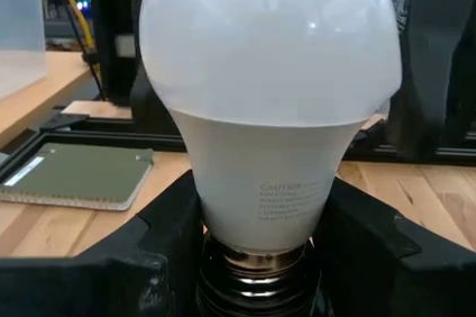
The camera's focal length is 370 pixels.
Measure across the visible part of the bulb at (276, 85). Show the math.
Actual size ~ 4.8 cm
Edge pixels: (153, 85), (399, 85)
Size in the image = 399 - 153 = 246 px
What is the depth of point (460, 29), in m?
0.112
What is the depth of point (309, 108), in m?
0.062
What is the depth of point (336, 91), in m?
0.063
